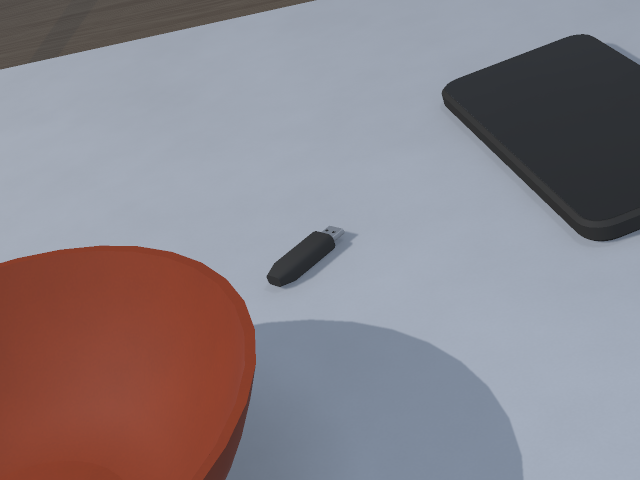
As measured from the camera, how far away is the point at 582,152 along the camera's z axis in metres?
0.426

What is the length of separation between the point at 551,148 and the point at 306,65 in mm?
196

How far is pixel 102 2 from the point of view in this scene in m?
3.315

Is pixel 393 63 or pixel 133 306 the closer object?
pixel 133 306

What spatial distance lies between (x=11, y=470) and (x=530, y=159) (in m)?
0.213

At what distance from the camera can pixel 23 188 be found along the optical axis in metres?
0.566

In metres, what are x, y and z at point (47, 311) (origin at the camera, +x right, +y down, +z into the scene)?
(-0.090, 0.023, 0.383)

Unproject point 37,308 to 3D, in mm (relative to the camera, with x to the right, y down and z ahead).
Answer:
(-93, 23, 384)

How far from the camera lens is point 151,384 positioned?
1.185 feet

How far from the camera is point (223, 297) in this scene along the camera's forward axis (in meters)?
0.331

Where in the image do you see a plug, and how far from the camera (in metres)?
(303, 256), 0.423 metres

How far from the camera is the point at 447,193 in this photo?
446 mm

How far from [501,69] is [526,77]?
1.7 cm

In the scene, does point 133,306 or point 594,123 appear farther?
point 594,123

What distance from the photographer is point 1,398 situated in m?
0.381

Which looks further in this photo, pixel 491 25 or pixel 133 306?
pixel 491 25

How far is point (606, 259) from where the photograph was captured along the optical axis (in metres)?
0.380

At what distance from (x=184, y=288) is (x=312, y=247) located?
3.32 inches
